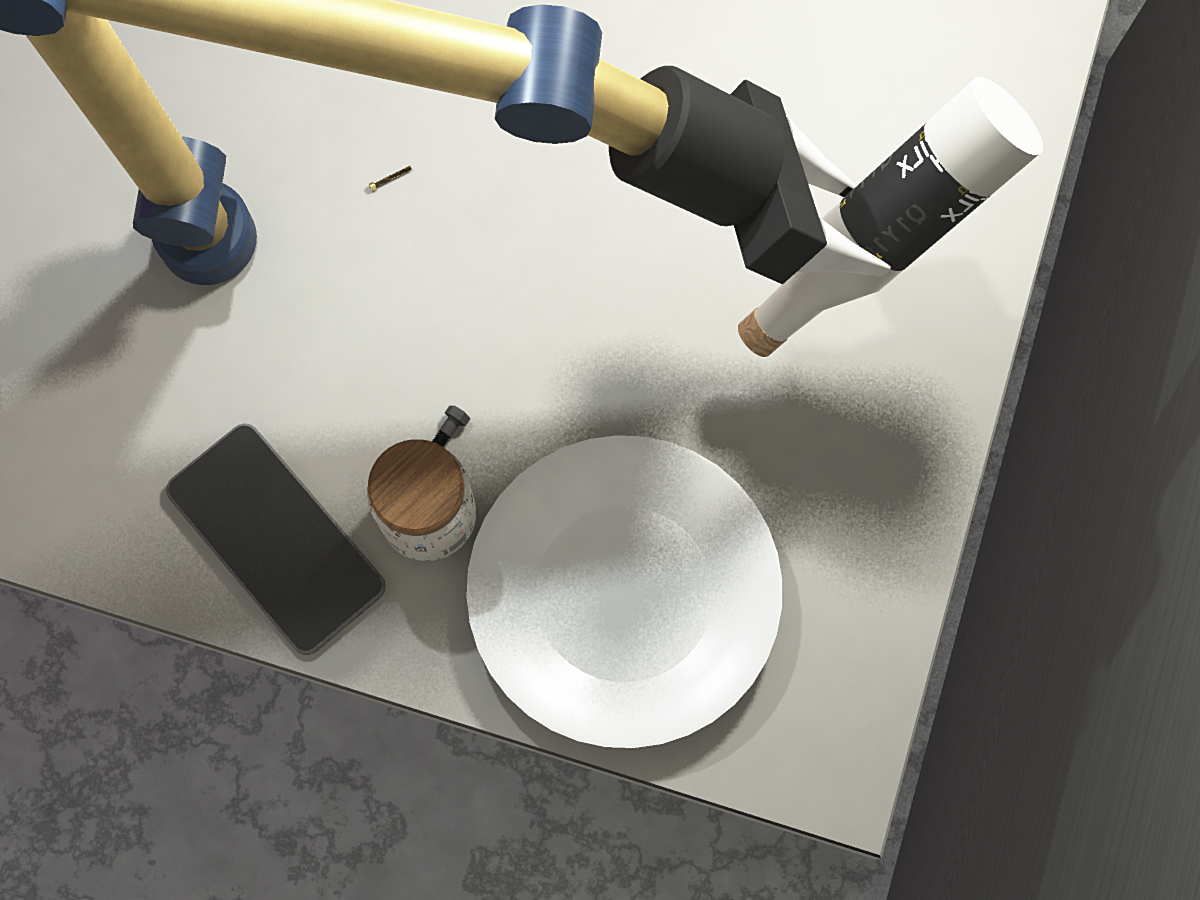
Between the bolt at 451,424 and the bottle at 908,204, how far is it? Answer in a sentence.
It comes to 0.36 m.
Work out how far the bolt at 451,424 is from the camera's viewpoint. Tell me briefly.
Estimated at 1.25 m.
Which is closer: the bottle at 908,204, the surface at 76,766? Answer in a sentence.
Pretty sure it's the bottle at 908,204.
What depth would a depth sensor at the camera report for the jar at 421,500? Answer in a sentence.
The depth is 1.15 m.
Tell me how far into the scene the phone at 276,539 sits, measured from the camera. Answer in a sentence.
That's 1.23 m.
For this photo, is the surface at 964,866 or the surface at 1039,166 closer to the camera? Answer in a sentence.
The nearer one is the surface at 1039,166.
